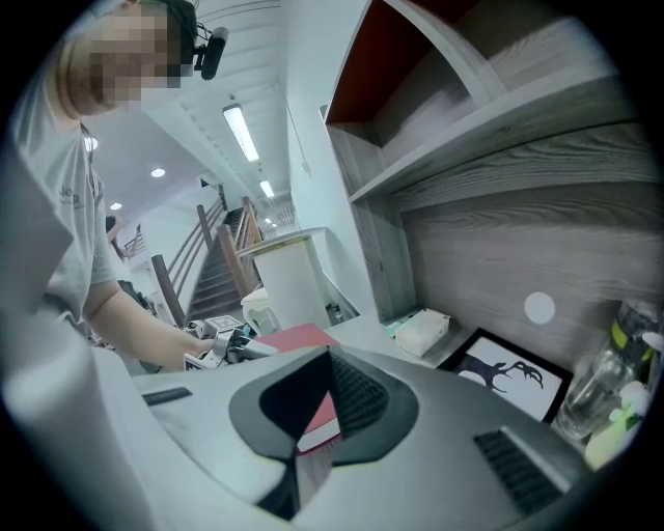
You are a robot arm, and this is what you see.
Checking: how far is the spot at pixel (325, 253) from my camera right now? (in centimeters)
I'd say 164.9 cm.
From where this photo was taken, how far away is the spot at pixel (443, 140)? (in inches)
Maybe 3.8 in.
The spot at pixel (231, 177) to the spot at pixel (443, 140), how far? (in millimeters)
Somewhere around 3533 mm.
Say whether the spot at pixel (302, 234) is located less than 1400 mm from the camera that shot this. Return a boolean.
True
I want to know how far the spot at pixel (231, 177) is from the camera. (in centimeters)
Roughly 252.3 cm from the viewpoint.
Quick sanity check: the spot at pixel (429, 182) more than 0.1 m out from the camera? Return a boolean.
True
